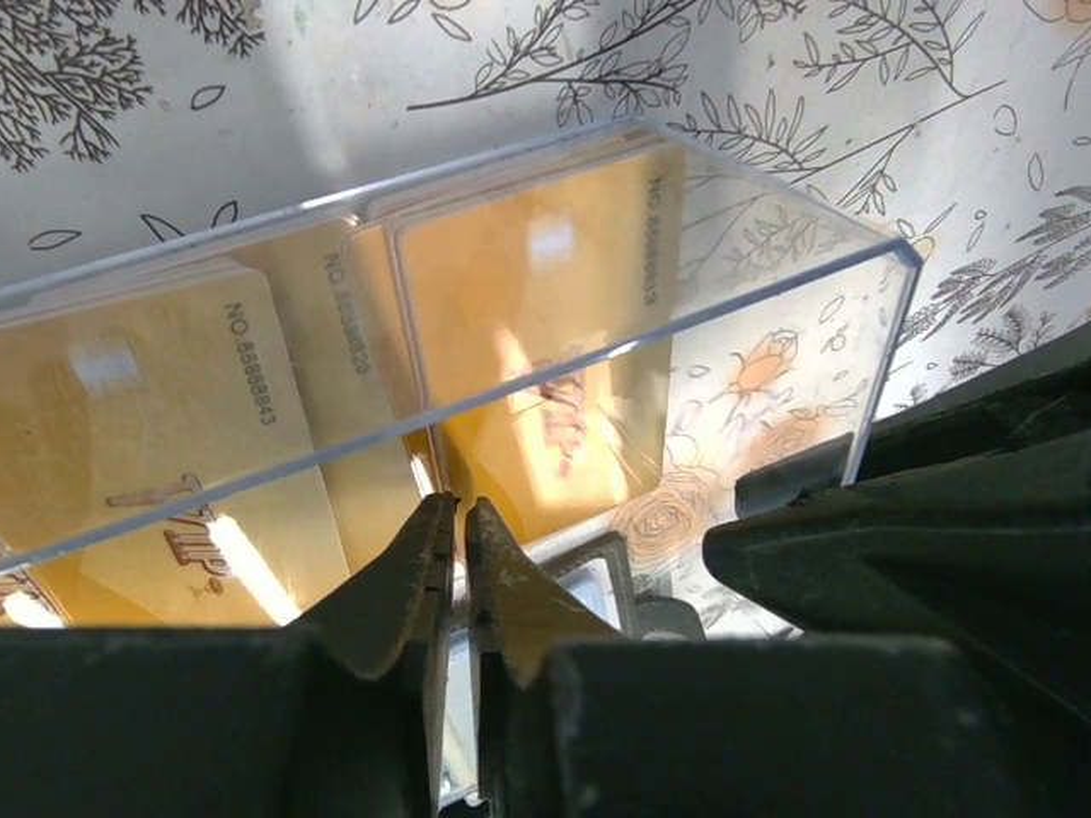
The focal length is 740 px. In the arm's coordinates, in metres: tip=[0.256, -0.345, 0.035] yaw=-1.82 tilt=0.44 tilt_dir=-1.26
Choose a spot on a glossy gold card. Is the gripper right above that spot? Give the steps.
Glossy gold card: pixel (536, 271)
Where the gripper would land: (440, 480)
Offset right in the picture ≈ 0.021 m
Offset up in the picture ≈ 0.044 m
Picture right, in the arm's axes = (cos(yaw), sin(yaw)) = (cos(-1.82), sin(-1.82)) = (-0.247, -0.969)
Picture up, in the arm's axes = (-sin(yaw), cos(yaw)) = (0.969, -0.247)
Move = offset right * picture right + offset up * picture up = 0.021 * (-0.247, -0.969) + 0.044 * (0.969, -0.247) = (0.037, -0.031) m
New position = tip + move = (0.256, -0.345) + (0.037, -0.031) = (0.293, -0.376) m
Length of the move = sqrt(0.037^2 + (-0.031)^2) = 0.048 m
Lined up (within 0.02 m)? 0.048 >= 0.02, so no
